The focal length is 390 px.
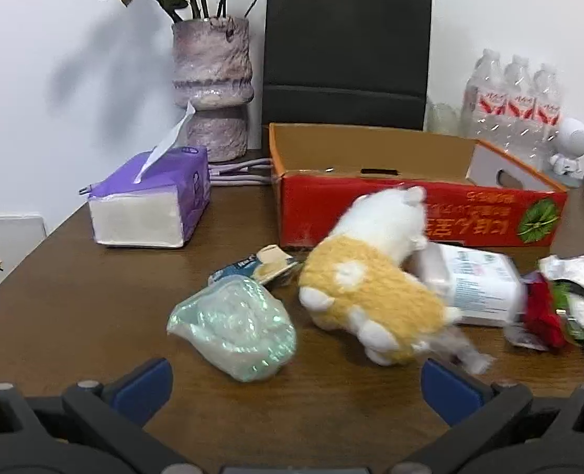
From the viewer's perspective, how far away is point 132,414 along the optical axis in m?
0.10

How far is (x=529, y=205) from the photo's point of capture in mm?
366

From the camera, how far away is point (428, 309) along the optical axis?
22.3cm

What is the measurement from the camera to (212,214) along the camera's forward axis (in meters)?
0.46

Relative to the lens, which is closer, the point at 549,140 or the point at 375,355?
the point at 375,355

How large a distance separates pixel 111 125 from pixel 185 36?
30.2 cm

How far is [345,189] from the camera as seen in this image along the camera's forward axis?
1.116 ft

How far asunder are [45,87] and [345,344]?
0.84m

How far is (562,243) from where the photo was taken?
1.348 ft

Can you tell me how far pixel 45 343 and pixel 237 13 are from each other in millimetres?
616

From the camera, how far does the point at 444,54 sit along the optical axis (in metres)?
0.63

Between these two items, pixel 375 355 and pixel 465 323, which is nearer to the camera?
pixel 375 355

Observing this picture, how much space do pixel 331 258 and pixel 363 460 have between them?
12.8 centimetres

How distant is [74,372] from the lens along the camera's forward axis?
0.23m

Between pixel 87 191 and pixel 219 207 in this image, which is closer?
pixel 219 207

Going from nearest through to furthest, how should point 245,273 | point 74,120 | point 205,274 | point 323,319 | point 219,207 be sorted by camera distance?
point 323,319 → point 245,273 → point 205,274 → point 219,207 → point 74,120

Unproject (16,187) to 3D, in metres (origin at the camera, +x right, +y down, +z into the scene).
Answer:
(-0.703, -0.141, 0.815)

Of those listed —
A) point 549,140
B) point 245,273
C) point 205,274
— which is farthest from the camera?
point 549,140

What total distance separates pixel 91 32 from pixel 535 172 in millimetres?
822

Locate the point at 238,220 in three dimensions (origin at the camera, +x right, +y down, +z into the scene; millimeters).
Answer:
(-61, -19, 439)

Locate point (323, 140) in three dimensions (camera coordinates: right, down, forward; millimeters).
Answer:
(44, -138, 544)

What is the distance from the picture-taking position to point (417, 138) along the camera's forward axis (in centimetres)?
55.6

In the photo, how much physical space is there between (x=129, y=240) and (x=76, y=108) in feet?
1.77
